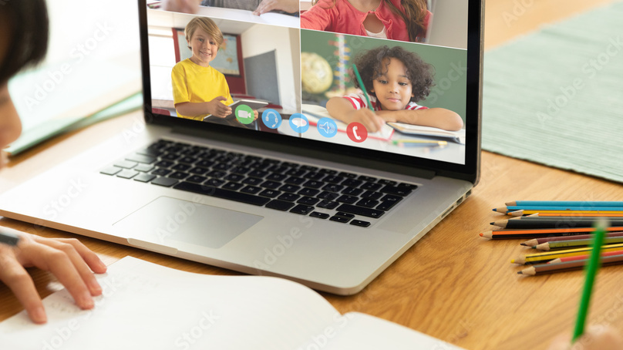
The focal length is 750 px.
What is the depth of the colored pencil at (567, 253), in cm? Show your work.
Edges: (510, 261), (622, 245)
Real size across the view ≈ 10.2 cm
Apparent size = √((622 − 510)² + (261 − 245)²) = 113 px
Distance from the camera = focal length × real size / apparent size = 750 × 10.2 / 113 = 67.7 cm
